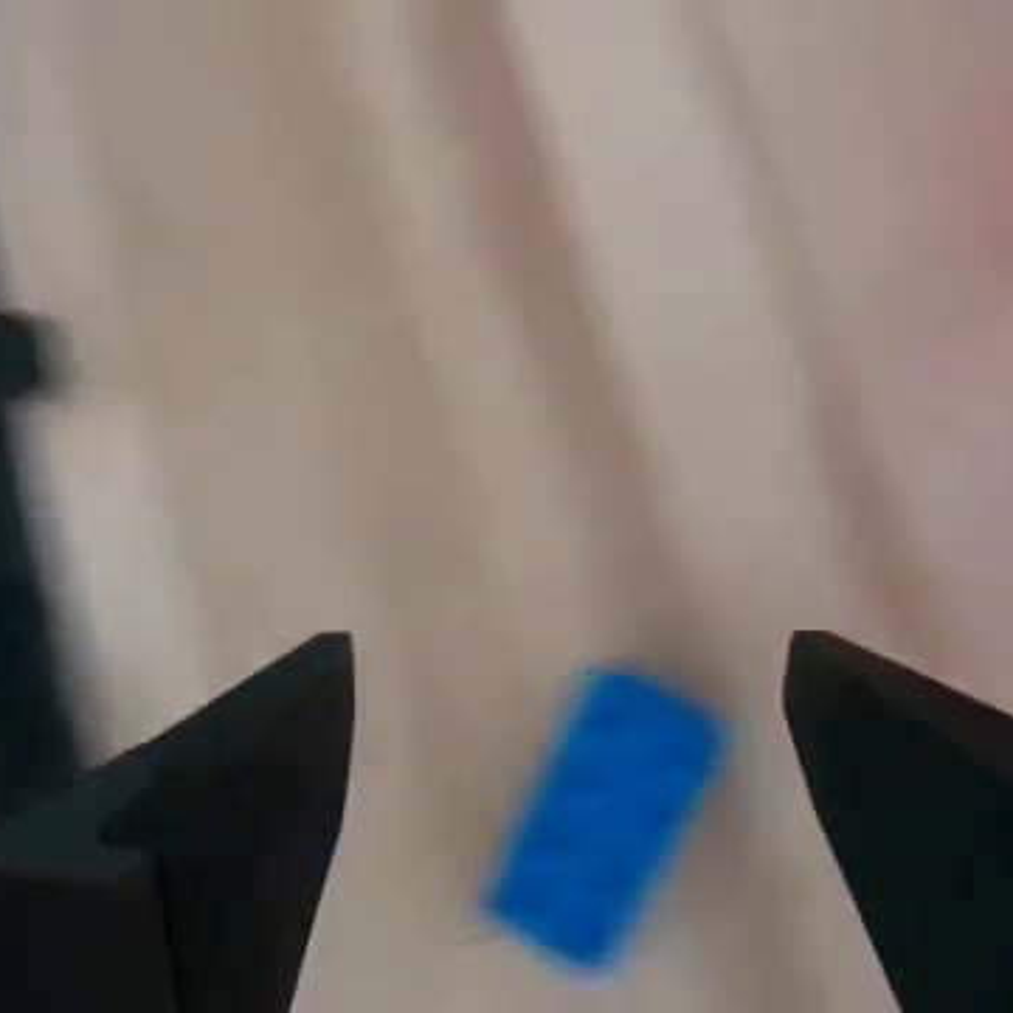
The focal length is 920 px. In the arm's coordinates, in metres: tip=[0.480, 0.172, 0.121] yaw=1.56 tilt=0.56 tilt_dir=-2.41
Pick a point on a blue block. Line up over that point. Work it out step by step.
Blue block: at (606, 803)
Spot straight below the gripper: (711, 611)
Gap right in the picture ≈ -0.020 m
Gap up in the picture ≈ -0.040 m
Picture right, in the arm's axes = (cos(yaw), sin(yaw)) = (cos(1.56), sin(1.56)) = (0.011, 1.000)
Picture up, in the arm's axes = (-sin(yaw), cos(yaw)) = (-1.000, 0.011)
Move = gap right × picture right + gap up × picture up = -0.020 × (0.011, 1.000) + (-0.040) × (-1.000, 0.011) = (0.040, -0.020) m
Target = tip + move = (0.480, 0.172) + (0.040, -0.020) = (0.520, 0.152) m
Distance to move = √(0.040² + (-0.020)²) = 0.045 m
Lined up before moving (within 0.02 m)? 0.045 ≥ 0.02, so no
